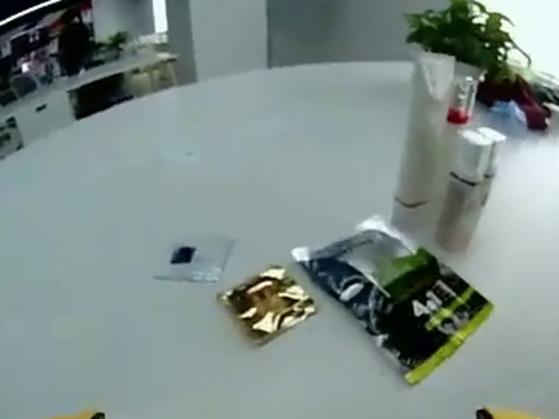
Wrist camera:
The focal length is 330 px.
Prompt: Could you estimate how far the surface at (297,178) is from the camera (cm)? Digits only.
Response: 42.6

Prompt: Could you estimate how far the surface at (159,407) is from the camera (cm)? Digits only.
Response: 18.3

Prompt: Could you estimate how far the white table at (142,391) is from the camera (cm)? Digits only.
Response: 19.2

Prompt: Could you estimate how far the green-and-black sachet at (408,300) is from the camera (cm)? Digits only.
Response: 24.9

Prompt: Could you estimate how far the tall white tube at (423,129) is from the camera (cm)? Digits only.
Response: 26.9

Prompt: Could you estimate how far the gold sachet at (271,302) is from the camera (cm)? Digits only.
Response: 25.8

